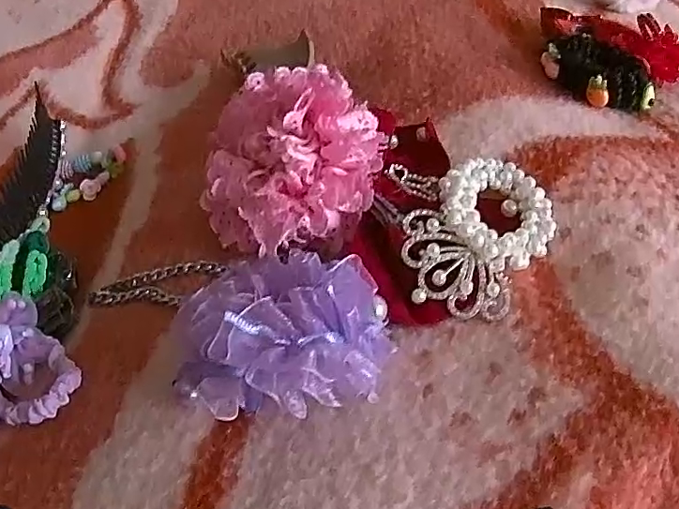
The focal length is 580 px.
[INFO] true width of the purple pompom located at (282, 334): 6.7 centimeters
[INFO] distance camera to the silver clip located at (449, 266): 21.4 centimeters
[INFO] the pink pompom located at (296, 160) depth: 22.4 centimeters
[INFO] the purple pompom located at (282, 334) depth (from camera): 17.1 centimeters
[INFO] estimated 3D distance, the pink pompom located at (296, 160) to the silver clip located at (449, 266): 7.4 centimeters
